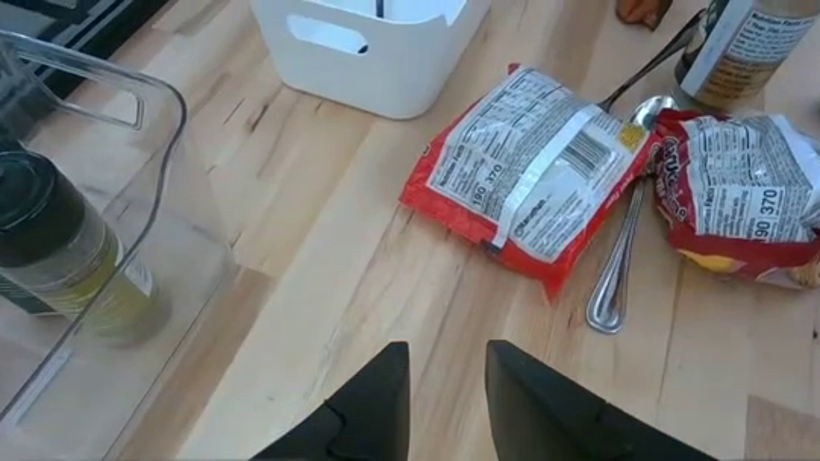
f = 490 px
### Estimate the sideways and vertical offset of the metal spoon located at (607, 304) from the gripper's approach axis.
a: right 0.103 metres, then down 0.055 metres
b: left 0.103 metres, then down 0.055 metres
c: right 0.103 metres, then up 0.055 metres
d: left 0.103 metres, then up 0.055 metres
a

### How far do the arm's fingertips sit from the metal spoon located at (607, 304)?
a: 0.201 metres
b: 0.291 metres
a

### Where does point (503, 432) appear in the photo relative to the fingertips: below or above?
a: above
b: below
b

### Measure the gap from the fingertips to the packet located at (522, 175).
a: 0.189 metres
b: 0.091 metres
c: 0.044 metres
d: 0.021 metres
a

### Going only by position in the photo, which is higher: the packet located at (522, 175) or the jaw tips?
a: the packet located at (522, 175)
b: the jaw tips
a

